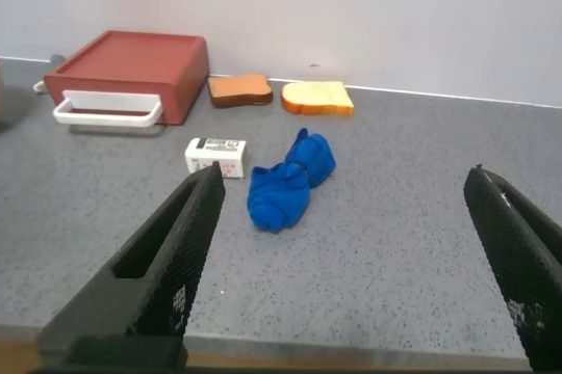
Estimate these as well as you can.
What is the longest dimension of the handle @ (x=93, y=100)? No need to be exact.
approximately 16 centimetres
